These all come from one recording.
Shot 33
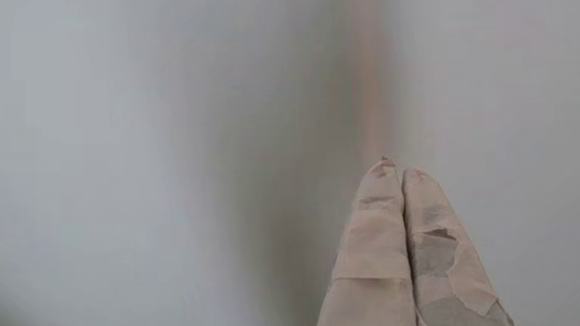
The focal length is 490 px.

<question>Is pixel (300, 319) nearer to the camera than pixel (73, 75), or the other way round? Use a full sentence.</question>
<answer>Checking pixel (73, 75) against pixel (300, 319), the one with less depth is pixel (73, 75).</answer>
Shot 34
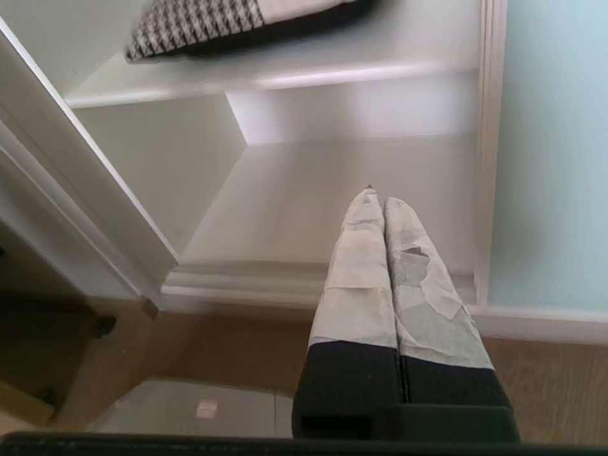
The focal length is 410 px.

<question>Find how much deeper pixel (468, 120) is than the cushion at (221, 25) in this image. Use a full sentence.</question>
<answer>The camera's distance to pixel (468, 120) is greater than its distance to the cushion at (221, 25) by 42.9cm.</answer>
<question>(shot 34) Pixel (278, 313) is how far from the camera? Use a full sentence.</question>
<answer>From where the picture was taken, pixel (278, 313) is about 95.2cm away.</answer>
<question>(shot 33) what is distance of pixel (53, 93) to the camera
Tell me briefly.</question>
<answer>Looking through the camera, pixel (53, 93) is about 38.4cm away.</answer>
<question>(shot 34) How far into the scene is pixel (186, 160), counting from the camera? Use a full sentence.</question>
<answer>Relative to the camera, pixel (186, 160) sits at a depth of 108.3cm.</answer>
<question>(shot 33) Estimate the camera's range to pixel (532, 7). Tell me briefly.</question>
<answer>Pixel (532, 7) lies at roughly 33.9cm from the camera.</answer>
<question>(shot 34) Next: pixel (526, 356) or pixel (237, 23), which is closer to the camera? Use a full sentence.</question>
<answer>Comparing how far pixel (526, 356) and pixel (237, 23) are from the camera, the nearer is pixel (237, 23).</answer>
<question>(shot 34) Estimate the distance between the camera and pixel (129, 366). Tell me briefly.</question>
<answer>Pixel (129, 366) is at a depth of 100.0cm.</answer>
